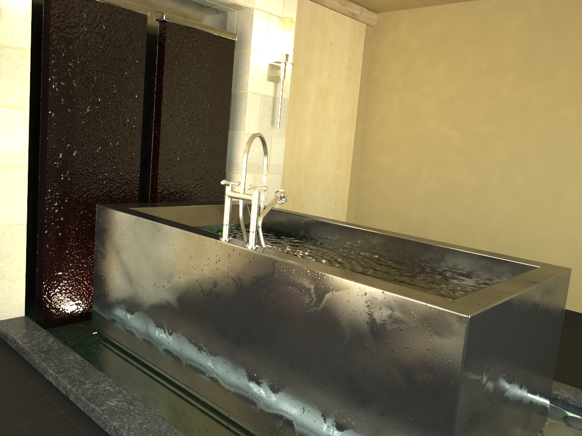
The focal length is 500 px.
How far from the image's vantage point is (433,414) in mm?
1461

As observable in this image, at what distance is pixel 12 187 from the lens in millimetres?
2700

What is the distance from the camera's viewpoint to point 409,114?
205 inches

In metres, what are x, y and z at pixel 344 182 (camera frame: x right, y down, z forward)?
(0.57, -0.30, 5.45)

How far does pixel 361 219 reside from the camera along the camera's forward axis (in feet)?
18.5

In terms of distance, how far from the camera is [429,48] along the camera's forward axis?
5030 millimetres

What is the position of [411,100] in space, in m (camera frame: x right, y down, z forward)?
(1.24, -1.13, 5.19)

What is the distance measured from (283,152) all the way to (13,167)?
6.84 feet

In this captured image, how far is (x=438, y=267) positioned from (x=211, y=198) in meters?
1.86

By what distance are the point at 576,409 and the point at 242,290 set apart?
69.5 inches

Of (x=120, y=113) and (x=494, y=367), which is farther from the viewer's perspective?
(x=120, y=113)

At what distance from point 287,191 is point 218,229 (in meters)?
1.86

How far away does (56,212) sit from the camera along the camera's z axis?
2908 mm

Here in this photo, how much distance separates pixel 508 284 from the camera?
178 centimetres

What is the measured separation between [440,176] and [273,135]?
6.17 feet

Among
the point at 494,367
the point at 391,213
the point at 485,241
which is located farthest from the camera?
the point at 391,213

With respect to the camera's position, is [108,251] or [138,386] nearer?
[138,386]

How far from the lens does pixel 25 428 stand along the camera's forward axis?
1.94 metres

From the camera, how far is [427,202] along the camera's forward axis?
5.11m

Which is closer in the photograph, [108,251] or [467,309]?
[467,309]

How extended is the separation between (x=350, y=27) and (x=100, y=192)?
321 cm

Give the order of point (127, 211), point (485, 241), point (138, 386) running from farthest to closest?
point (485, 241)
point (127, 211)
point (138, 386)

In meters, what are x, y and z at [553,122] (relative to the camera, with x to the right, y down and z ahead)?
(2.24, -0.75, 4.29)
